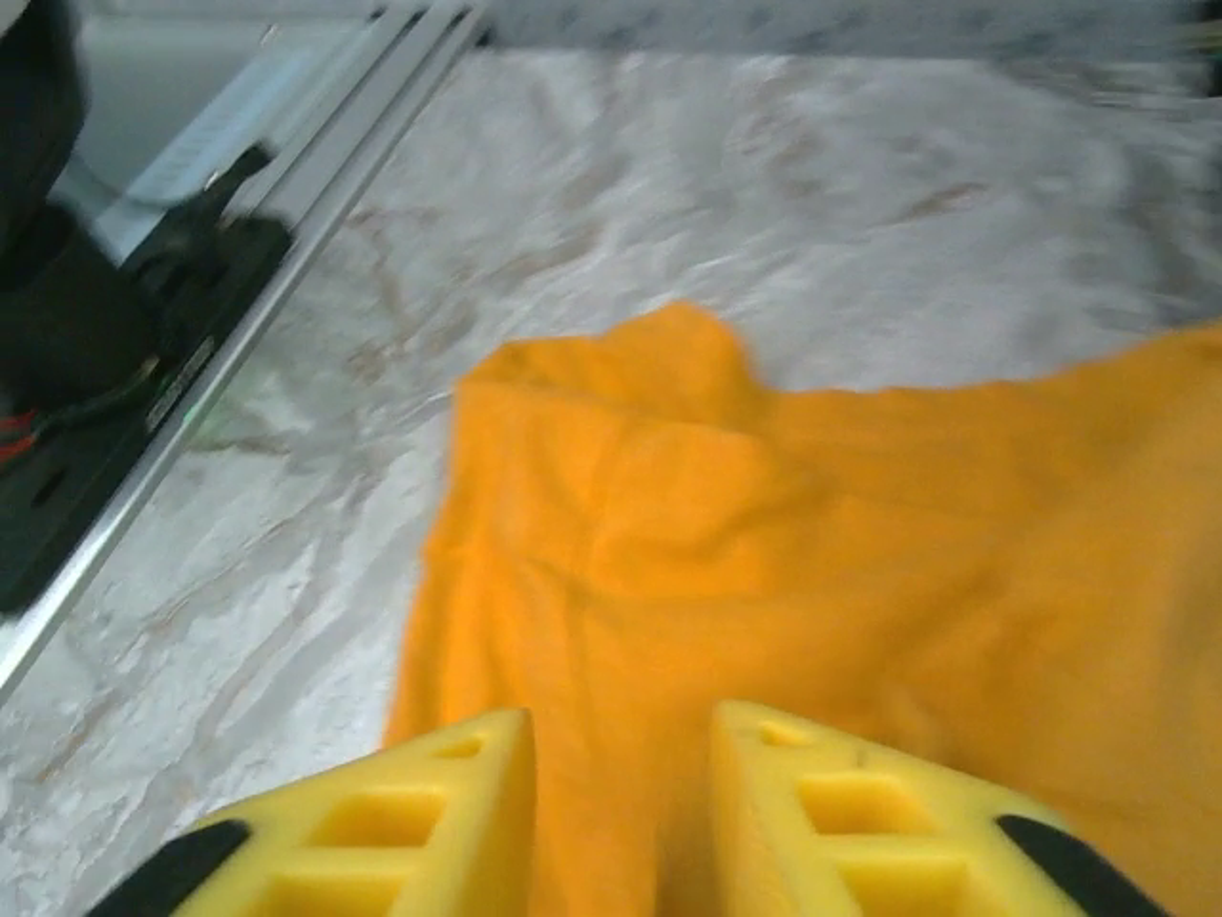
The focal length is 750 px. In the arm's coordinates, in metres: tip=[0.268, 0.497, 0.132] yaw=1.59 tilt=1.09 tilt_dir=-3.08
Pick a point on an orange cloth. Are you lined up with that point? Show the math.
Orange cloth: pixel (969, 577)
Where the gripper would land if lowered vertically: (654, 866)
Error right in the picture ≈ 0.086 m
Error up in the picture ≈ 0.064 m
Picture right, in the arm's axes = (cos(yaw), sin(yaw)) = (cos(1.59), sin(1.59)) = (-0.019, 1.000)
Picture up, in the arm's axes = (-sin(yaw), cos(yaw)) = (-1.000, -0.019)
Move = error right × picture right + error up × picture up = 0.086 × (-0.019, 1.000) + 0.064 × (-1.000, -0.019) = (-0.066, 0.085) m
New position = tip + move = (0.268, 0.497) + (-0.066, 0.085) = (0.202, 0.582) m
Length of the move = √((-0.066)² + 0.085²) = 0.108 m
Lined up (within 0.02 m)? 0.108 ≥ 0.02, so no
